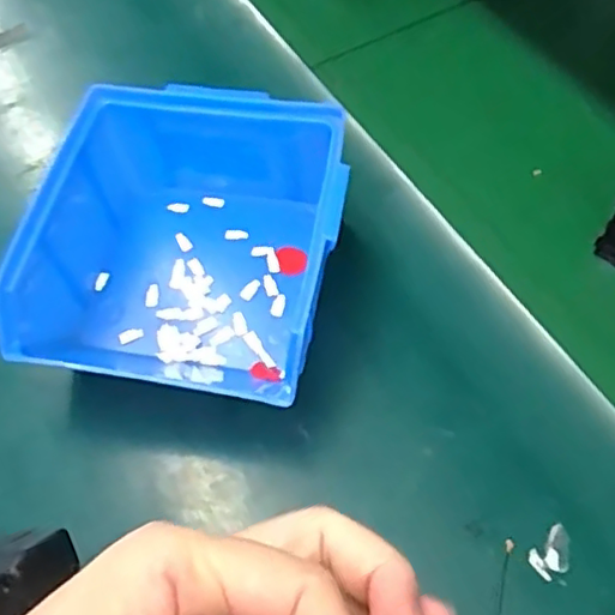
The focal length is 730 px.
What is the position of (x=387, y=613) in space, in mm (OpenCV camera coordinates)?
(21, 79, 191)

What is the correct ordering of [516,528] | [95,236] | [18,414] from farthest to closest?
1. [95,236]
2. [18,414]
3. [516,528]

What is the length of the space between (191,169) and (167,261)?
0.05 m

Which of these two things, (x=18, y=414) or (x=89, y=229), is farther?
(x=89, y=229)

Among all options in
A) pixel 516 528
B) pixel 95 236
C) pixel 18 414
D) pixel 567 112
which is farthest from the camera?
pixel 567 112

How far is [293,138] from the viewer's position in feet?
1.09

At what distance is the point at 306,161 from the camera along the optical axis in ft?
1.12

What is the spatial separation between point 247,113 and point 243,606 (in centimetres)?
21.9

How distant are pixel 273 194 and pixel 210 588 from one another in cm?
22.4

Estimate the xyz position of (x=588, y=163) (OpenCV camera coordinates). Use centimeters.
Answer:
(14.5, -7.4, 38.0)

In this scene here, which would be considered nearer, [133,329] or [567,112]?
[133,329]

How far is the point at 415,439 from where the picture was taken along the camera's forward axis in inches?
11.57

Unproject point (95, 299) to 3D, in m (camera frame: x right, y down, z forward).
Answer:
(-0.102, -0.004, 0.346)

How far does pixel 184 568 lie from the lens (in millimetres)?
176

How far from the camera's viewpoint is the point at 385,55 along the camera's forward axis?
44.3cm

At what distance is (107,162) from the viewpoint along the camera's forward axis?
14.16 inches

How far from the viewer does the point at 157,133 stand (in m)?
0.35

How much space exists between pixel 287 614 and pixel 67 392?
0.600ft

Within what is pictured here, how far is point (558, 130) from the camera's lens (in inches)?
15.55

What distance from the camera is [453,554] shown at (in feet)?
0.91

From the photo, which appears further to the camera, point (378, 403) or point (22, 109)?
point (22, 109)

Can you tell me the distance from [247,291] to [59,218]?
108 millimetres

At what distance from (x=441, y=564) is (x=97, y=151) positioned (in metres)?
0.24
